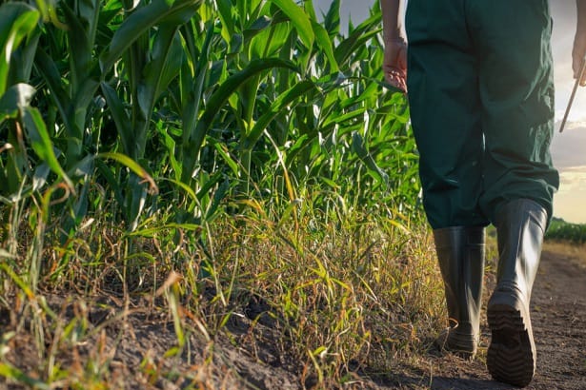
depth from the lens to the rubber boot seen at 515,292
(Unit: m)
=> Roughly 2.03 meters.
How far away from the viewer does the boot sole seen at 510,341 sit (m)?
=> The camera is 2.04 meters from the boot sole seen at 510,341.
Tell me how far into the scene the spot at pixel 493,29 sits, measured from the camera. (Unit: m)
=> The camera is 2.23 meters from the spot at pixel 493,29.
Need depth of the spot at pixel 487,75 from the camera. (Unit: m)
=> Close to 2.29 meters.
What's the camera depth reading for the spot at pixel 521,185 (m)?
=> About 2.22 meters from the camera.
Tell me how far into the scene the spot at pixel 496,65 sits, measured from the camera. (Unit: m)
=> Close to 2.25 meters.
